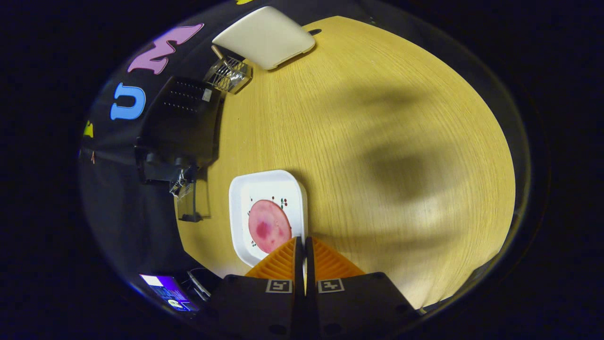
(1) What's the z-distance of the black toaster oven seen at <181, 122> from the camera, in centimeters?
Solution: 23.2 centimeters.
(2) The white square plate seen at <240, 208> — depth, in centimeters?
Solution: 22.9 centimeters.
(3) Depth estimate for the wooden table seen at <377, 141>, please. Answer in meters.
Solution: 0.143 meters.
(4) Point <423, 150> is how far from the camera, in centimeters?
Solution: 11.6 centimeters.
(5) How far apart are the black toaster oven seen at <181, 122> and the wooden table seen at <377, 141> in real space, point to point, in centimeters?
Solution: 36.4 centimeters.
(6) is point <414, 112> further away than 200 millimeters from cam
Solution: No.
